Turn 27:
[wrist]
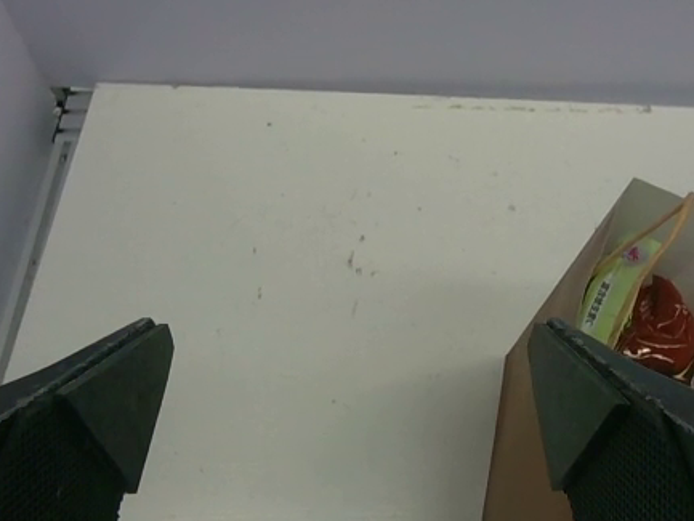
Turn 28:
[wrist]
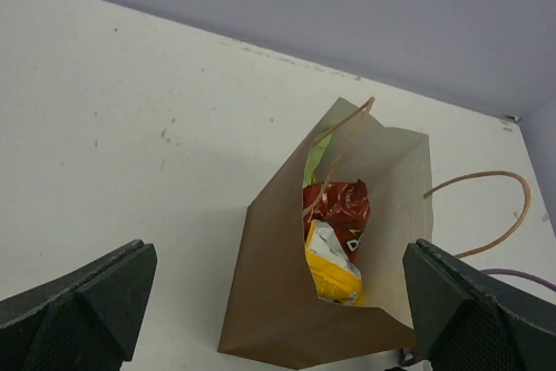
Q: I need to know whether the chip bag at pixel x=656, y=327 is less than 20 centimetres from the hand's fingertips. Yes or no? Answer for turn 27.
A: No.
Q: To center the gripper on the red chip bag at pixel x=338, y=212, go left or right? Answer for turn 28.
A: Right.
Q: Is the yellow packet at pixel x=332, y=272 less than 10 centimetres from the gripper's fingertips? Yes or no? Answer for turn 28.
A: No.
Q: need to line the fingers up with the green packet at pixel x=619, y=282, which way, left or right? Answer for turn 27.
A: Right.
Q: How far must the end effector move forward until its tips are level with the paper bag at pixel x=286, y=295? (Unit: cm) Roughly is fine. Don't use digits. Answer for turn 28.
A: Ten centimetres.
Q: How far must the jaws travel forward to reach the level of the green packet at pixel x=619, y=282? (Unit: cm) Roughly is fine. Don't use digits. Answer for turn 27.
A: Twelve centimetres.
